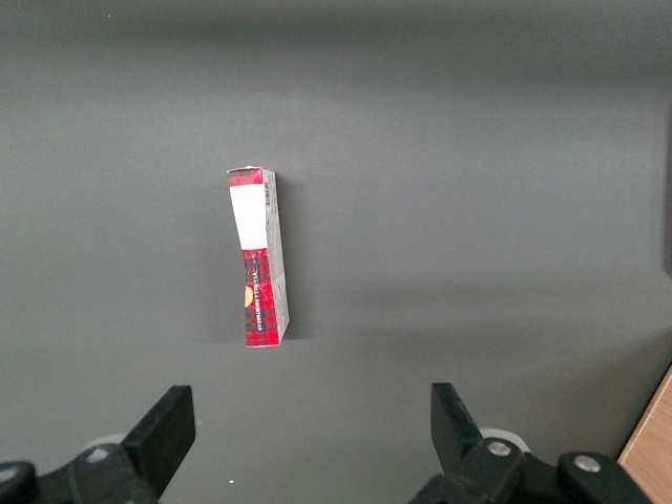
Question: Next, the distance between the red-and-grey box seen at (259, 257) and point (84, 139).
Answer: roughly 11 inches

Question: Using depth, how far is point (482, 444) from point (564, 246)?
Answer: The distance is about 20 inches.

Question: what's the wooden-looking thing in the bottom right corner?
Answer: Part of a light brown wood-look panel or surface

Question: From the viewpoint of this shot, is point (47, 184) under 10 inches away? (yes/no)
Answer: No

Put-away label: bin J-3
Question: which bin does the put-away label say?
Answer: The label says bin J-3.

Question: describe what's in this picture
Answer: A narrow red plaid and white carton lies on a plain grey surface, with two black gripper fingers at the bottom and a brown wood-look edge at the lower right.

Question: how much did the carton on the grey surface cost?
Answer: I can't tell its price from the photo.

